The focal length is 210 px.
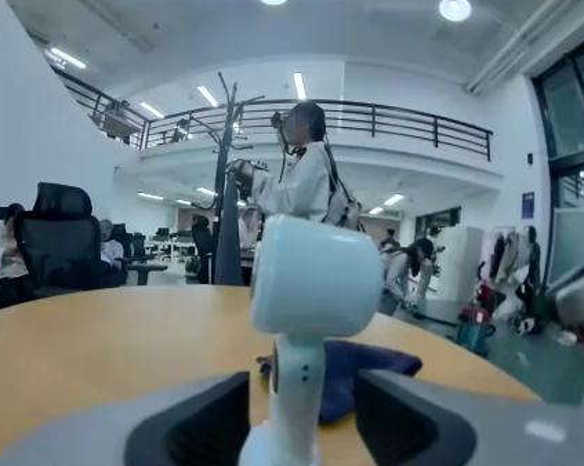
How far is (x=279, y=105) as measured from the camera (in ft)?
12.198

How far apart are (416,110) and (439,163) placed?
3.564 ft

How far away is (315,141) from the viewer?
99.6 cm

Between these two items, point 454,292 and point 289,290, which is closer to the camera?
point 289,290

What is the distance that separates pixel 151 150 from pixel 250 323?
14.952ft

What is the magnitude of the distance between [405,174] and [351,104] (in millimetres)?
1542

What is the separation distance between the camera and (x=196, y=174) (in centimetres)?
439.5

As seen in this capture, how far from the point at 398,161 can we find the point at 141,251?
5.656m

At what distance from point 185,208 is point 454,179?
260.07 inches

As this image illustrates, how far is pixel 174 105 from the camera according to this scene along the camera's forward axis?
520.2cm

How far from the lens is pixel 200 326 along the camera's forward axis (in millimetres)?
324

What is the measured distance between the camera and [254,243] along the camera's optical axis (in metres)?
2.193

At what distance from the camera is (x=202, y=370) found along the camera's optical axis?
0.204 metres

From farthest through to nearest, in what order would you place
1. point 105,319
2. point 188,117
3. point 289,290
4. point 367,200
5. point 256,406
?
point 367,200 > point 188,117 > point 105,319 > point 256,406 > point 289,290

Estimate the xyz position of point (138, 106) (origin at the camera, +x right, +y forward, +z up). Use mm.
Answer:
(-4173, 4751, 3675)

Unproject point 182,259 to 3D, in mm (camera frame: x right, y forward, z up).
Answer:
(-3208, 5676, -711)

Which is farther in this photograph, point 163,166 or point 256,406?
point 163,166

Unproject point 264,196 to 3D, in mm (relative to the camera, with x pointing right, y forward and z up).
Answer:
(-114, 869, 154)

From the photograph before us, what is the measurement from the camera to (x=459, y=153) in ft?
9.661

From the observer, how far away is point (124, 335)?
0.248 metres

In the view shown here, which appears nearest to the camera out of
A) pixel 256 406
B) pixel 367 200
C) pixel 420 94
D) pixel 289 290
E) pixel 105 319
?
pixel 289 290

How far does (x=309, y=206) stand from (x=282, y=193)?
4.83 inches
